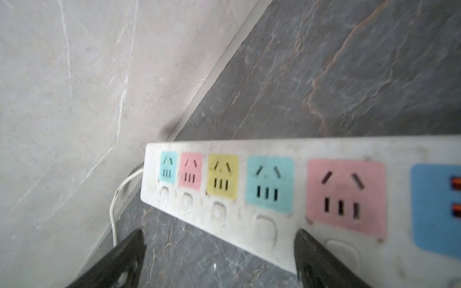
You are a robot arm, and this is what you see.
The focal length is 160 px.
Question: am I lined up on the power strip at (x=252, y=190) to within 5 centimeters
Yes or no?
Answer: yes

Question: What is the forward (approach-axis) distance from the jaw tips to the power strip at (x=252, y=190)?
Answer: 3.3 centimeters

